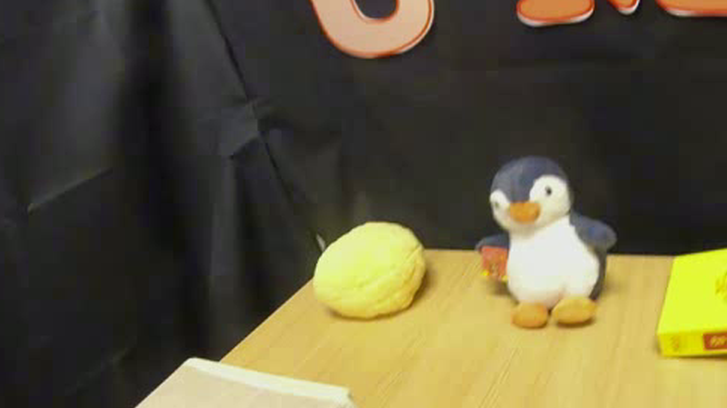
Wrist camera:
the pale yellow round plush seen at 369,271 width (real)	6.2 in
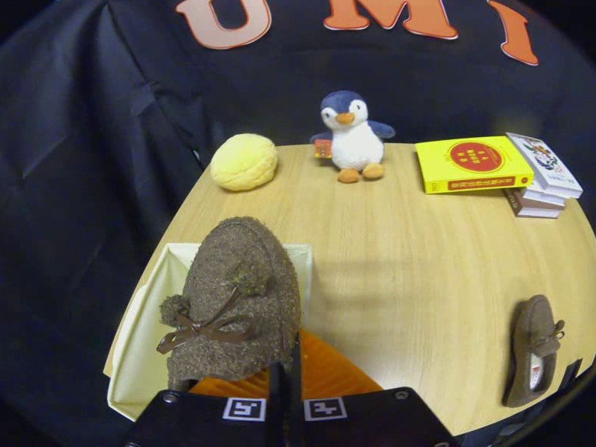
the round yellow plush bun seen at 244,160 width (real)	6.1 in
